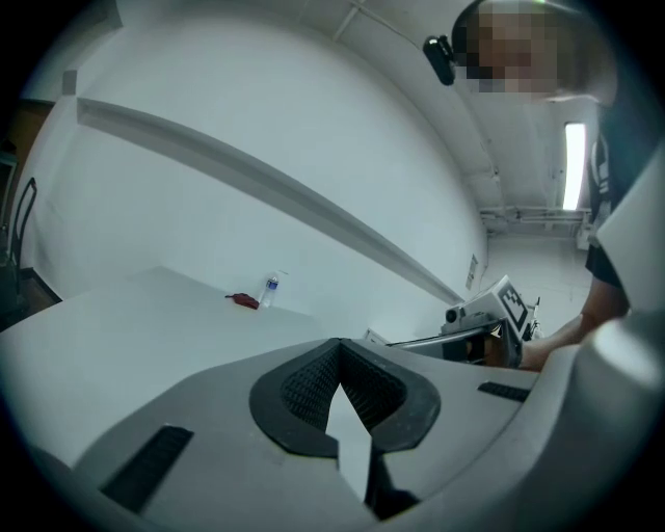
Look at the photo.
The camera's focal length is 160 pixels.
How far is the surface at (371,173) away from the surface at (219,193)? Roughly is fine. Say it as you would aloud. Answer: Eight hundred thirty-four millimetres
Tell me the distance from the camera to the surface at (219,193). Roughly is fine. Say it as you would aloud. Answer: Six hundred thirty millimetres
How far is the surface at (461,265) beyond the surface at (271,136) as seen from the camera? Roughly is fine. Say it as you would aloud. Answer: Nine hundred eighty-one millimetres
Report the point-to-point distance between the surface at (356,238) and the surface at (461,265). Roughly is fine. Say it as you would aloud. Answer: One thousand five hundred seven millimetres
